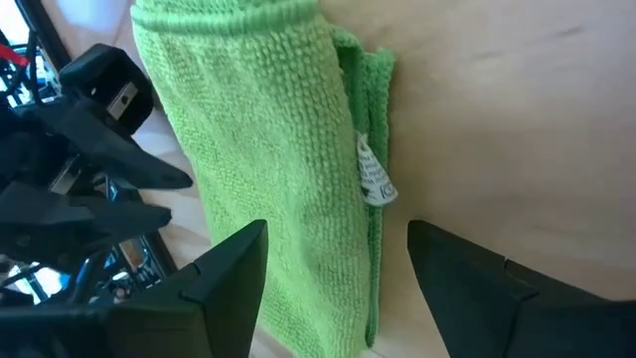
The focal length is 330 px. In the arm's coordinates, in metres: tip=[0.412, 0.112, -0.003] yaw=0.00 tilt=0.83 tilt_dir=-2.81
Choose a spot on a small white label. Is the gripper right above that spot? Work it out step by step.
Small white label: pixel (381, 193)
Spot straight below the gripper: (347, 233)
Offset right in the picture: about 0.009 m
Offset up in the picture: about 0.020 m
Picture right, in the arm's axes = (cos(yaw), sin(yaw)) = (cos(0.00), sin(0.00)) = (1.000, 0.000)
Picture up, in the arm's axes = (-sin(yaw), cos(yaw)) = (0.000, 1.000)
Move = offset right * picture right + offset up * picture up = 0.009 * (1.000, 0.000) + 0.020 * (0.000, 1.000) = (0.009, 0.020) m
Target = tip + move = (0.412, 0.112) + (0.009, 0.020) = (0.421, 0.132) m
Distance to move = sqrt(0.009^2 + 0.020^2) = 0.022 m
Lined up (within 0.02 m)? 0.022 >= 0.02, so no
